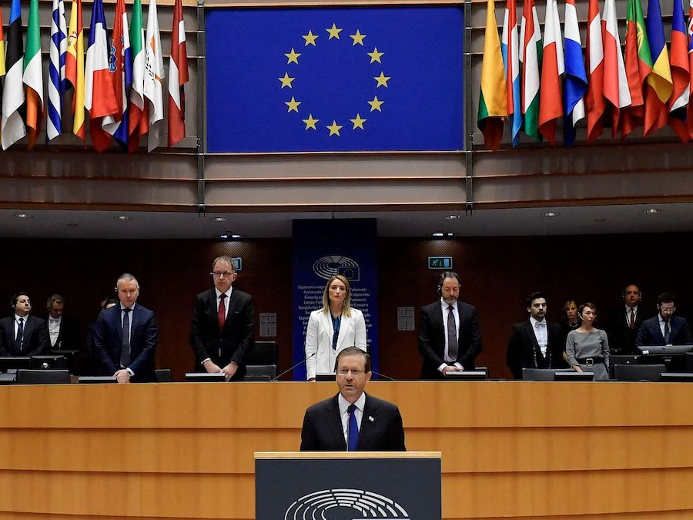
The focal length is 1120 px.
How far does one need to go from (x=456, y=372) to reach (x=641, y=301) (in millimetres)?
7161

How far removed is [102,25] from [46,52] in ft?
2.08

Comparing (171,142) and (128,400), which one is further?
(171,142)

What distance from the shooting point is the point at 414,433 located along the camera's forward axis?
625 centimetres

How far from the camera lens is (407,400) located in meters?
6.24

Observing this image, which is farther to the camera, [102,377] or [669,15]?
[669,15]

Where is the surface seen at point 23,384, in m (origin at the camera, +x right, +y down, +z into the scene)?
(-1.92, 0.74, 6.57)

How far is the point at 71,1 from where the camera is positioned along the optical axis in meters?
11.0

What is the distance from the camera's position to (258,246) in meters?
13.1

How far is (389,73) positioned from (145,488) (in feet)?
19.4

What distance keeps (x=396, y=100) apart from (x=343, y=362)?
6.86m

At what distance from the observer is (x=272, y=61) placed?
1105 centimetres

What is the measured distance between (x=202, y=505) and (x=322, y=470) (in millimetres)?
2480

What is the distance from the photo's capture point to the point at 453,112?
11.1m

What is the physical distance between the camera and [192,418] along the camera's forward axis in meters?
6.21

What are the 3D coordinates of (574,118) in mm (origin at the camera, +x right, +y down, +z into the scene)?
(2120, -1314, 10702)

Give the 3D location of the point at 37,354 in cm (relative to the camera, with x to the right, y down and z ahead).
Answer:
(-249, 76, 892)

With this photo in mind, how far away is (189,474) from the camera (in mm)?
6230

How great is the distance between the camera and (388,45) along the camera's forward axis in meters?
11.1

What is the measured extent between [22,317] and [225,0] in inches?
143

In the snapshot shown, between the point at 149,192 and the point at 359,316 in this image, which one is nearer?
the point at 359,316
